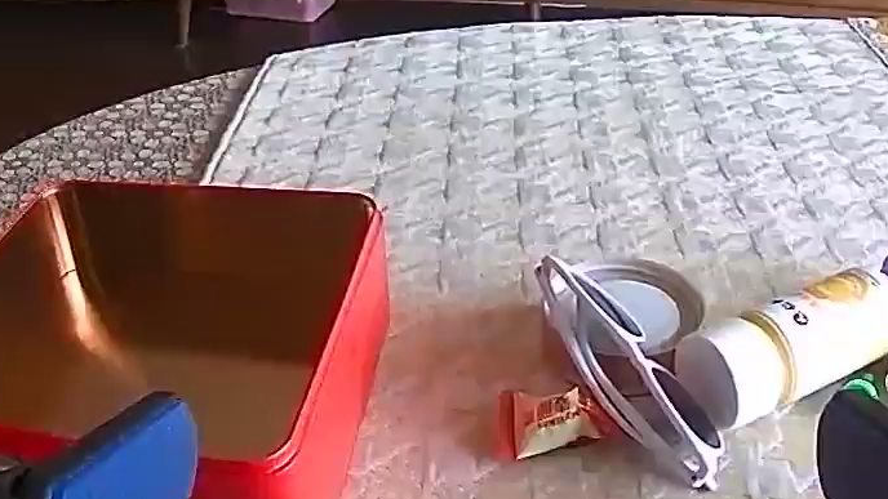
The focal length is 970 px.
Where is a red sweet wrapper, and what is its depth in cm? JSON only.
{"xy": [550, 418], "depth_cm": 38.1}
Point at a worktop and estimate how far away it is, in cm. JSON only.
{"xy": [648, 111], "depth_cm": 67.9}
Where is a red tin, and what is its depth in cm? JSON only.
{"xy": [131, 342], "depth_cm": 44.1}
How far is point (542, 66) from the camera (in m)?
0.75
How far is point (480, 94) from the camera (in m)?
0.70
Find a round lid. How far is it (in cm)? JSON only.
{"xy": [648, 303], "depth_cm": 44.7}
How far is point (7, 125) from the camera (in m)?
1.78
